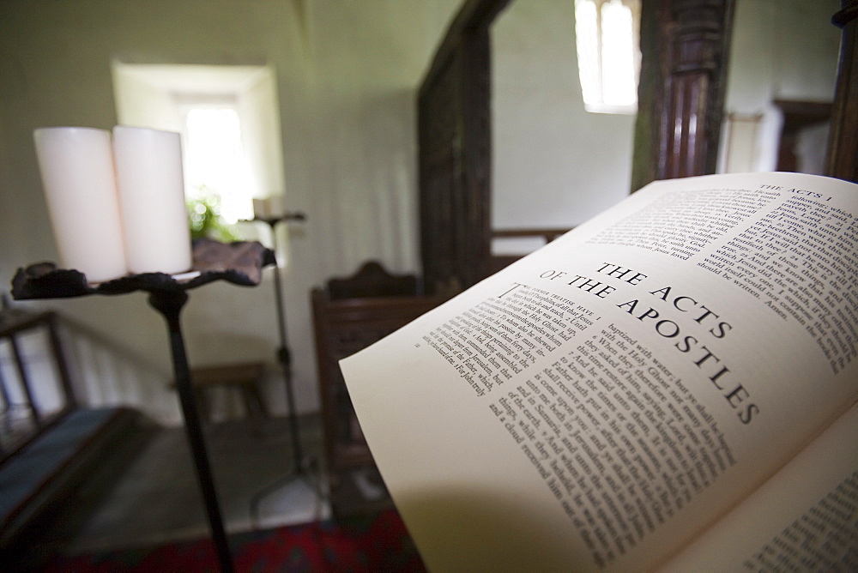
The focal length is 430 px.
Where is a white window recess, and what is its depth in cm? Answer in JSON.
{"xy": [212, 126], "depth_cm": 219.0}
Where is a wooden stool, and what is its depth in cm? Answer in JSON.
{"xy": [232, 380], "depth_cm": 189.0}
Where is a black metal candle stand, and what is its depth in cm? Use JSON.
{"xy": [283, 355], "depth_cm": 163.3}
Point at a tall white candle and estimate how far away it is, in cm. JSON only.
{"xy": [81, 199], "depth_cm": 63.0}
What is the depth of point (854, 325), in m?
0.485
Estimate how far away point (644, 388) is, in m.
0.468
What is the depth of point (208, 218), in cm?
204.3
